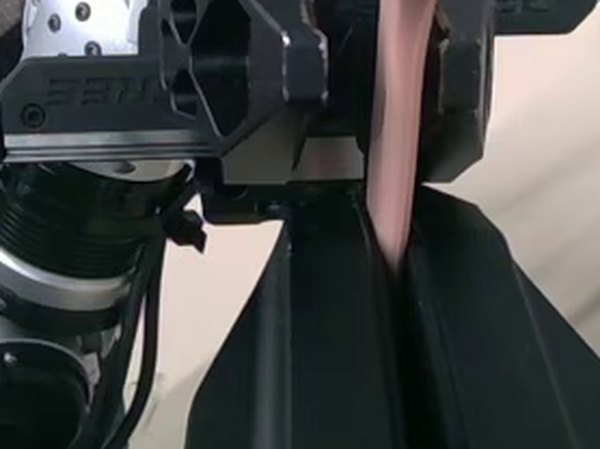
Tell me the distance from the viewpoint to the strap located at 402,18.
6.9 centimeters.
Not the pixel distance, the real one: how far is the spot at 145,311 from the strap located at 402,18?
26.3 centimeters.
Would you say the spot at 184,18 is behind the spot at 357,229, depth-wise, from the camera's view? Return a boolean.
True
